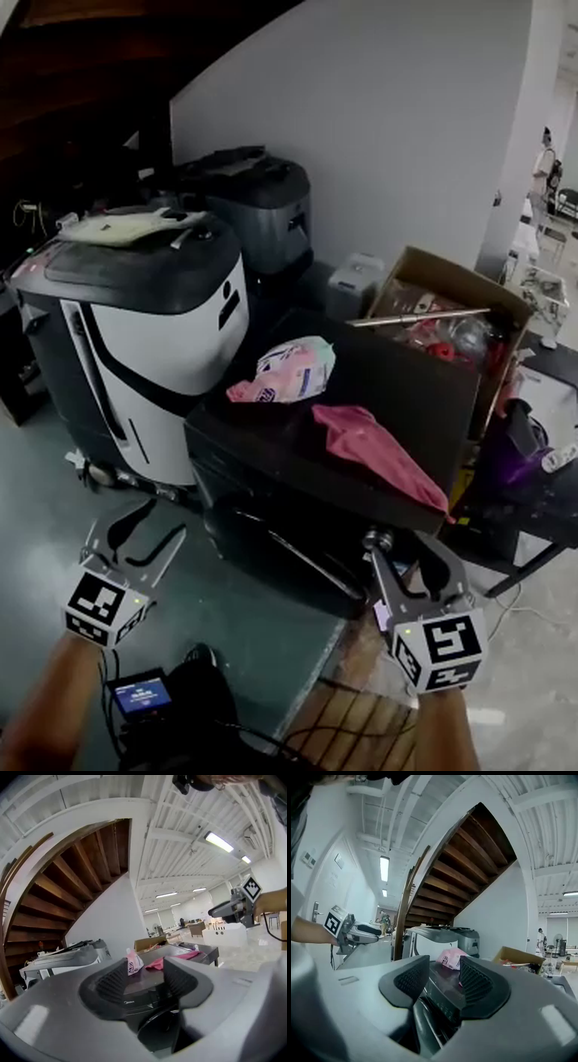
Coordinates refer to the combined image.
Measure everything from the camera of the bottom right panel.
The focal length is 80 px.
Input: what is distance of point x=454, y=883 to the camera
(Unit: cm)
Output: 143.4 centimeters
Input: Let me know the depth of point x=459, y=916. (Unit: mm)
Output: 2098 millimeters
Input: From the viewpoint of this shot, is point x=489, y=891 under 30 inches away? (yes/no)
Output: No
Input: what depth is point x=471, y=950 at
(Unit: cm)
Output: 127.7 centimeters
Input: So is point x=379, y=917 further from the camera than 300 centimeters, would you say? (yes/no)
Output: Yes
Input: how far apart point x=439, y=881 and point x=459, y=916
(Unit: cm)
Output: 108.9 centimeters
